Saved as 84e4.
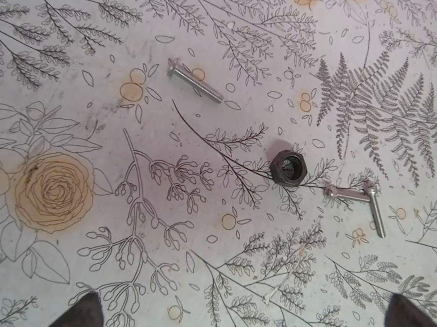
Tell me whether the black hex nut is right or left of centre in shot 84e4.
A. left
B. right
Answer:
B. right
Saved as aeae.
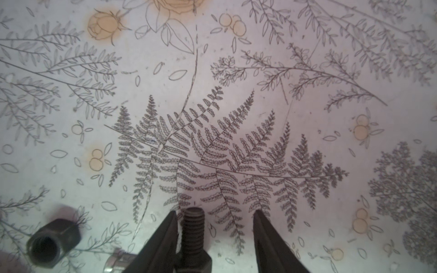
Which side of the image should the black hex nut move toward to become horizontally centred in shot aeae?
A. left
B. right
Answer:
B. right
